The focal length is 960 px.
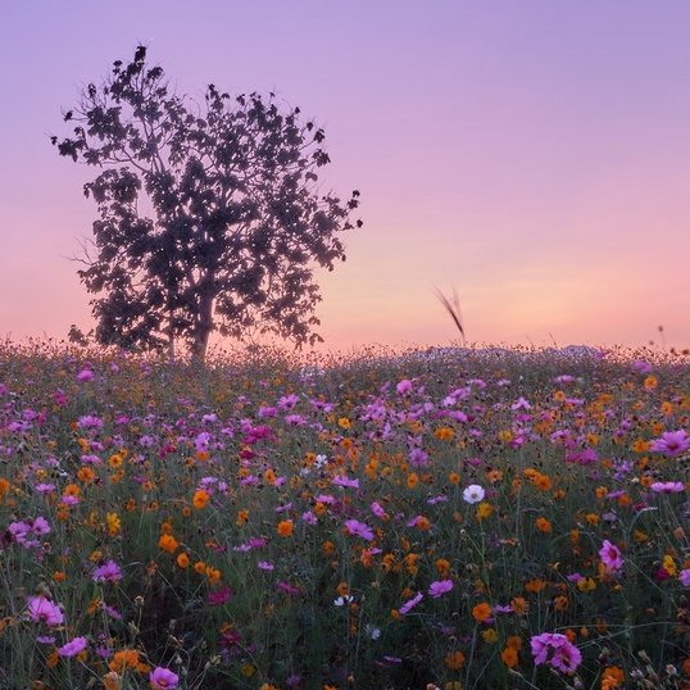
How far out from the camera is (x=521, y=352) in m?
17.5

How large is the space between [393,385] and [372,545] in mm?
7778

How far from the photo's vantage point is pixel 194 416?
8065 mm

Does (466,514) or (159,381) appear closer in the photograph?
(466,514)

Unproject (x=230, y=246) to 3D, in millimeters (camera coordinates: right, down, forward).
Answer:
(-2683, -2266, 22376)

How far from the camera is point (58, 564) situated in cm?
346

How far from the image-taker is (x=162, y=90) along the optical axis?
22.4 m

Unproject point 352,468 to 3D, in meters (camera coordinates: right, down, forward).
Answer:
(0.03, 0.62, 4.78)

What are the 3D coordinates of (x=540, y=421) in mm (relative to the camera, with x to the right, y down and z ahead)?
(1138, 456, 5819)

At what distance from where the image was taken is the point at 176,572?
3792mm

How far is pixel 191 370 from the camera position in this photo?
12651 millimetres

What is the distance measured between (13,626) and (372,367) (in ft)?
40.4

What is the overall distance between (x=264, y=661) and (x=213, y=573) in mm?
388

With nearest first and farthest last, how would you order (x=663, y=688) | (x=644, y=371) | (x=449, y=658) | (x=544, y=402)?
(x=663, y=688)
(x=449, y=658)
(x=544, y=402)
(x=644, y=371)

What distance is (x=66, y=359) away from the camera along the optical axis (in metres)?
12.7

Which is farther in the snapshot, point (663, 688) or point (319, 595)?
point (319, 595)

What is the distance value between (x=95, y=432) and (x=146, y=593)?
3525mm

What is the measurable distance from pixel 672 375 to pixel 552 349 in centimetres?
472

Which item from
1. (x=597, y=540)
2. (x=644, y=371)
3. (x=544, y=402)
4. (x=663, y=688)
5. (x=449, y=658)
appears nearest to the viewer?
(x=663, y=688)

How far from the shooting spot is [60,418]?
8256mm

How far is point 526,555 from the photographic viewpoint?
3764mm

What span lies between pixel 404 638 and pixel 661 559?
40.6 inches
